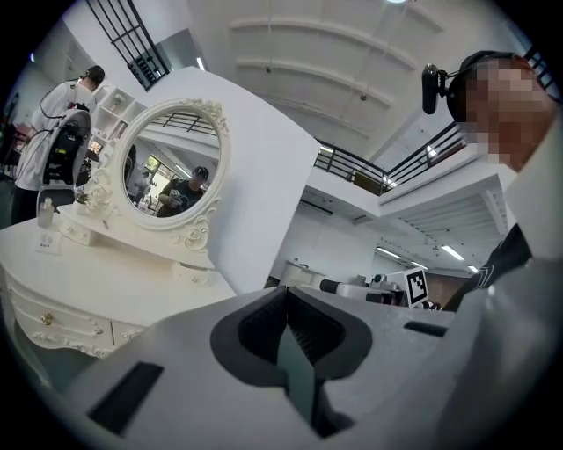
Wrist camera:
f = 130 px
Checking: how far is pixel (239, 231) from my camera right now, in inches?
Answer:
It's about 36.7 inches away.
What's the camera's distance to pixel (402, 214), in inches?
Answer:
Maybe 80.5 inches.
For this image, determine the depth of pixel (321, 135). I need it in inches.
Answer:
About 169.4 inches.
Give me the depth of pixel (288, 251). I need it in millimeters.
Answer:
I'd say 3526 millimeters.
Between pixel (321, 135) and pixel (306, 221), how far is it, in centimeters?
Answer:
I get 336.3 centimeters.
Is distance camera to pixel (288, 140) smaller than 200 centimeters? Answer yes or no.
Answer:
yes
